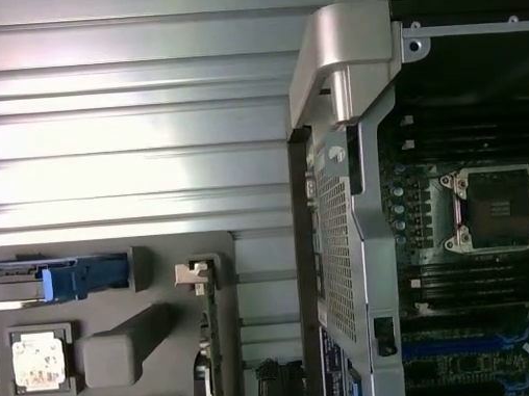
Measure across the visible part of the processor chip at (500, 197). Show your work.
Actual size ≈ 6.4 cm
Edge pixels: (499, 172), (502, 245)
Apparent size = √((502 - 499)² + (245 - 172)²) = 73 px
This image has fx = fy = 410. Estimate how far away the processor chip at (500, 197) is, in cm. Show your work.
Distance from the camera = focal length · actual size / apparent size = 410 · 6.4 / 73 = 35.9 cm
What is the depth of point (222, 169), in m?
0.37
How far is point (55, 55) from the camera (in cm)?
36.4
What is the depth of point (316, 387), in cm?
35.7
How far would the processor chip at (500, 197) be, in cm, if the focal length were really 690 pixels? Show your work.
Distance from the camera = focal length · actual size / apparent size = 690 · 6.4 / 73 = 60.5 cm
